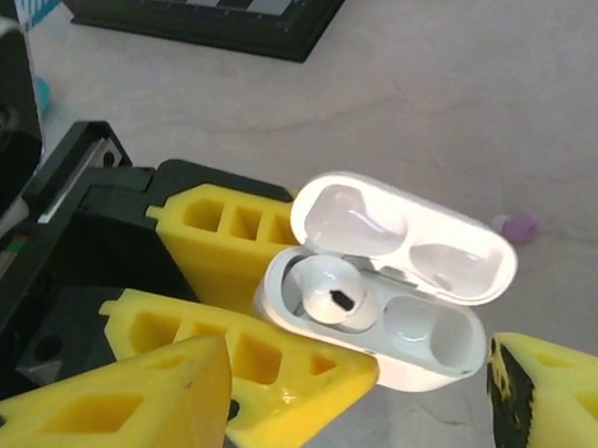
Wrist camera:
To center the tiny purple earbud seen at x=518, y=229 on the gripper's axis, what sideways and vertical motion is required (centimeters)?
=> In the gripper's frame, pointing the fingers straight at the tiny purple earbud seen at x=518, y=229 calls for a shift of 10.2 centimeters right and 9.7 centimeters down.
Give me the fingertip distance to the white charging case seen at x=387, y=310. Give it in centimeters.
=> The gap from the gripper tips to the white charging case seen at x=387, y=310 is around 3.2 centimeters.
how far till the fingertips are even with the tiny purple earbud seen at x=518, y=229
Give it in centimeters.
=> Depth-wise, along the approach, the tiny purple earbud seen at x=518, y=229 lies in front of the fingers by 19.5 centimeters.
